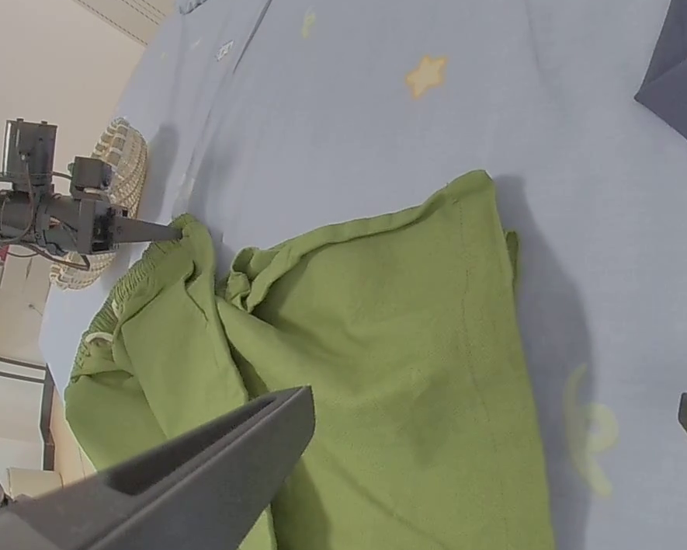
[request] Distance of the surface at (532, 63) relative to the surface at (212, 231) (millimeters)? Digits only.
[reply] 320
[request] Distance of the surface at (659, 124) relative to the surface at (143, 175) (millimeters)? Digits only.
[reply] 637
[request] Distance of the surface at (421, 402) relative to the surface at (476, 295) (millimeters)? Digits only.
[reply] 55
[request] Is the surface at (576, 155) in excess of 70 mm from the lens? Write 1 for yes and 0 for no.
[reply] 1
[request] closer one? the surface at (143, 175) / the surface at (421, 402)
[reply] surface at (421, 402)
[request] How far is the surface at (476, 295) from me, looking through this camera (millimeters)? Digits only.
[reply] 168
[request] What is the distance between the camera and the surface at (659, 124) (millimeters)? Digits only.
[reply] 130
